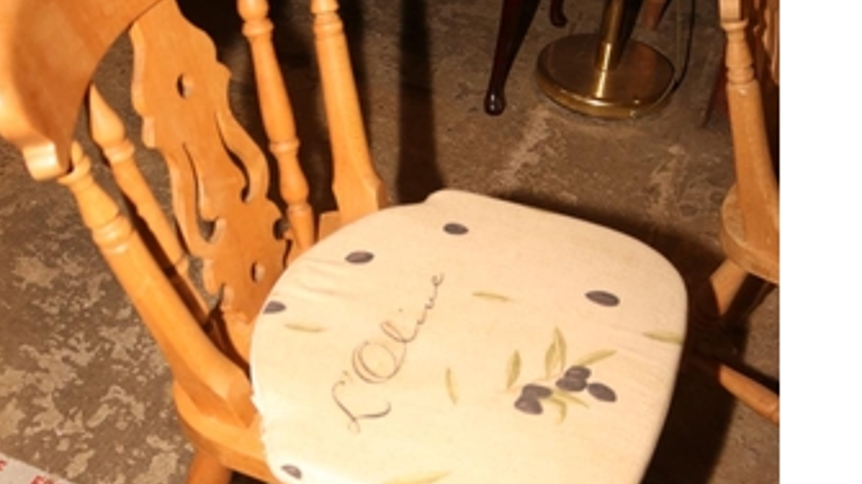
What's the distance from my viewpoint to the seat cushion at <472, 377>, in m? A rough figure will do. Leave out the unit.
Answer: 1.17
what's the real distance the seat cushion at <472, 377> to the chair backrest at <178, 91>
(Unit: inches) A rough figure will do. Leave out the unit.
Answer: 14
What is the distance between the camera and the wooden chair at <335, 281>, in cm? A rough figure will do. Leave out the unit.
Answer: 126
